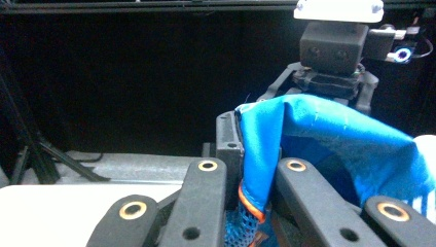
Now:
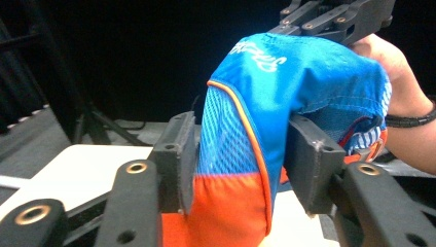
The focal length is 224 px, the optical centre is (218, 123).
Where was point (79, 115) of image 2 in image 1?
[22, 147]
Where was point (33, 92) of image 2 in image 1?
out of view
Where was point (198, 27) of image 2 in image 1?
[163, 57]
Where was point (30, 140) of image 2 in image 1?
out of view
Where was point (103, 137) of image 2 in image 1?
[51, 171]
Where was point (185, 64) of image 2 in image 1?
[148, 93]
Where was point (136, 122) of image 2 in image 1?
[92, 154]
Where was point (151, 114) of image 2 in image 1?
[110, 145]
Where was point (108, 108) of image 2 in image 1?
[59, 138]
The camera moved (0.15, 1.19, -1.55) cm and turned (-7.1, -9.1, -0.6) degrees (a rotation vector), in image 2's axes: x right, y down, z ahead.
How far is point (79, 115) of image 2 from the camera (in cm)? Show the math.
Match in image 1: (22, 147)
Lens distortion: small
Without the rotation = (22, 147) rotated by (7.1, 9.1, 0.6) degrees = (78, 116)
Parallax in x = 78 - 79 = -1 px, too small to triangulate
Depth by eye ≈ 143.1 cm
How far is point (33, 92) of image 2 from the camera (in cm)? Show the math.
Match in image 1: out of view, so can't triangulate
Depth by eye ≈ 209.4 cm
